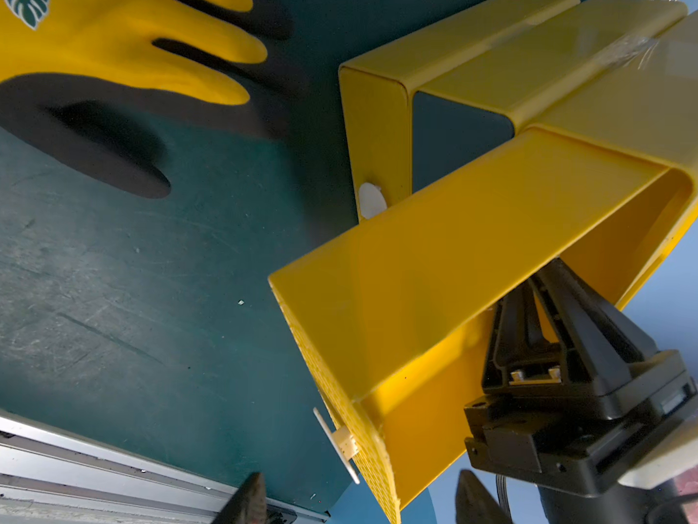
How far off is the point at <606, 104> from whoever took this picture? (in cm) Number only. 15
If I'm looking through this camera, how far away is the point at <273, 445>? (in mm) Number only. 456
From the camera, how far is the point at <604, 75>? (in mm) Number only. 174
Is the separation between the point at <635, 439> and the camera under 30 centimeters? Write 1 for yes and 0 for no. 1
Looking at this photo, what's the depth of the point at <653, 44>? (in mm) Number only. 188
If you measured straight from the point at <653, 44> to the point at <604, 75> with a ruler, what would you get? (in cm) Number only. 5
